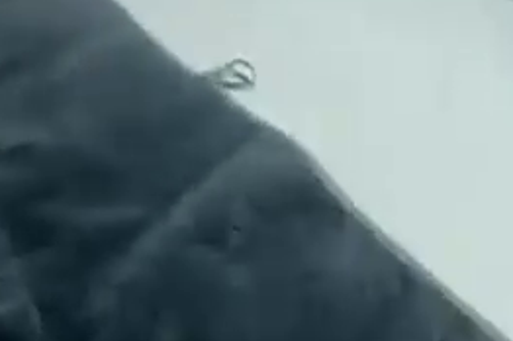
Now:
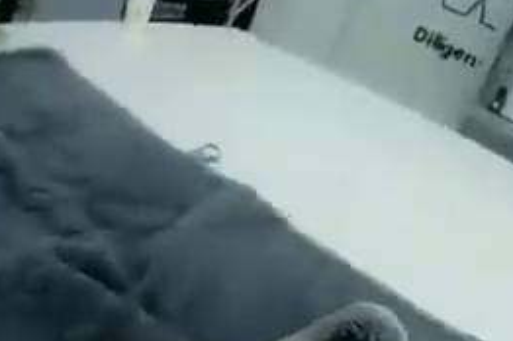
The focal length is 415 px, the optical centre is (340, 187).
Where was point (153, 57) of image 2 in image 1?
out of view
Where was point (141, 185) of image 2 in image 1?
[123, 155]
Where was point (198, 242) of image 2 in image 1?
[189, 273]
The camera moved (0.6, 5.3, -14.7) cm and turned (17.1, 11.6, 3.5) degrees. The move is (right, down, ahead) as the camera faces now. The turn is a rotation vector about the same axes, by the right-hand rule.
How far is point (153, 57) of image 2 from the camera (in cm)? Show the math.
In image 1: out of view, so can't triangulate
Depth by eye ≈ 67.6 cm
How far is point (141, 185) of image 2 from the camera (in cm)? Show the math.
In image 1: (123, 155)
Lens distortion: too large to triangulate
Depth by eye ≈ 33.0 cm
